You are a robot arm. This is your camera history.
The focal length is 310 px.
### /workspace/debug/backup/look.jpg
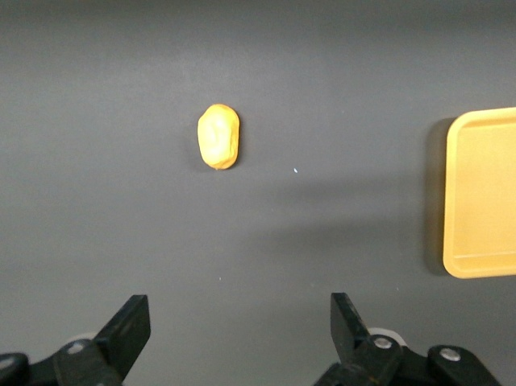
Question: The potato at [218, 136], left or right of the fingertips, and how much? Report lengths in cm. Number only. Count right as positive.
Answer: -5.0

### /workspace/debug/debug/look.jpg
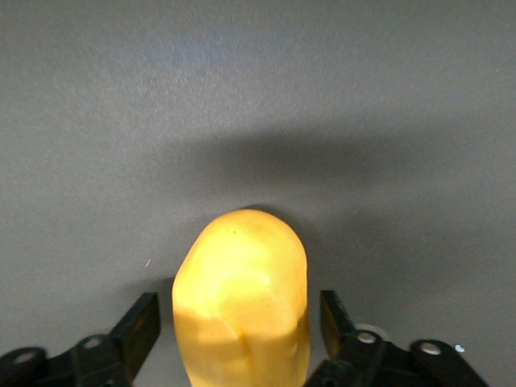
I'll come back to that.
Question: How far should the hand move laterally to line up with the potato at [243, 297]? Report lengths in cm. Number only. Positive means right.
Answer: +0.4

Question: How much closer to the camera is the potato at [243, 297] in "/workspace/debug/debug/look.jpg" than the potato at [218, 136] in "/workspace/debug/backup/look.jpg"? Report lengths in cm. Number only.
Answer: 32.9

